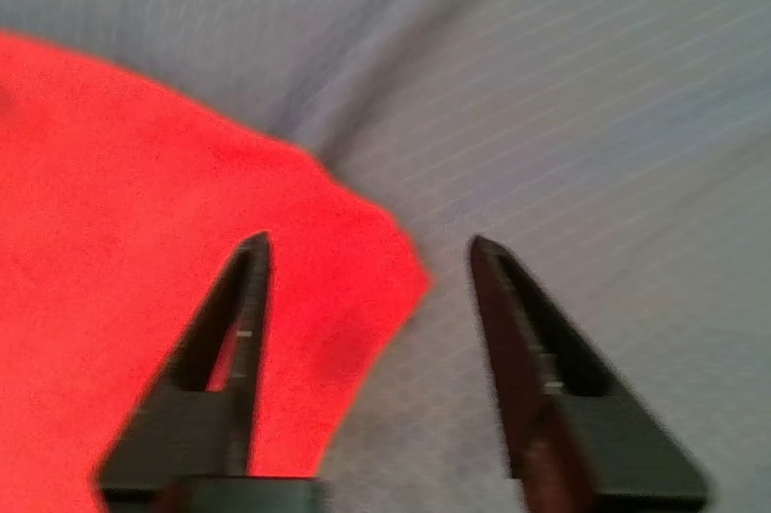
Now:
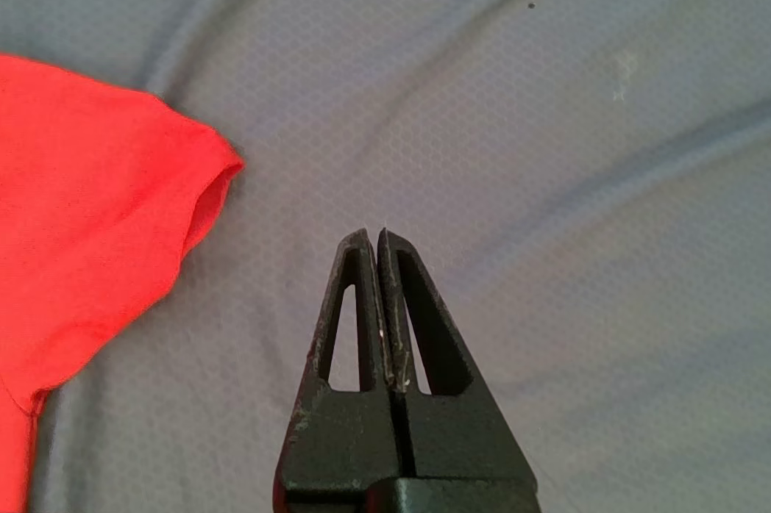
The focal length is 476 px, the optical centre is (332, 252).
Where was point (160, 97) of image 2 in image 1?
[315, 153]
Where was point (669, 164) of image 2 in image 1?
out of view
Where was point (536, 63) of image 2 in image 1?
out of view
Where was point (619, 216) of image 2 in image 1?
out of view
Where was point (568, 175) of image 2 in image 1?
out of view
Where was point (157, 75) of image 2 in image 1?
[314, 112]
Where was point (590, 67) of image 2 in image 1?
out of view
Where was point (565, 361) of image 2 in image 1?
out of view
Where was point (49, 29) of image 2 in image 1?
[152, 18]
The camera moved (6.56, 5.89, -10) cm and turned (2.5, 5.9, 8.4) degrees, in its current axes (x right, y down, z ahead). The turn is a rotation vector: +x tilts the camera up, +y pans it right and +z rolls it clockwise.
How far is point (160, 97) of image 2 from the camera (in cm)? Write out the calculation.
Same point in image 1: (315, 153)
Lens distortion: small
Without the rotation = (315, 153) rotated by (-2.5, -5.9, -8.4) degrees = (253, 181)
Shift in x = 253 − 160 = 93 px
Pixels from centre = 253 − 332 = -79 px
Depth = (focal length × move right − pixels from centre × move ahead) ÷ shift = (476 × 6.56 − (-79) × (-10)) ÷ 93 = (3122.56 − 790) ÷ 93 = 2332.56 ÷ 93 = 25.1 cm
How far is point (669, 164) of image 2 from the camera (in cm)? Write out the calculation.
Same point in image 1: out of view, so can't triangulate
Depth ≈ 27.3 cm
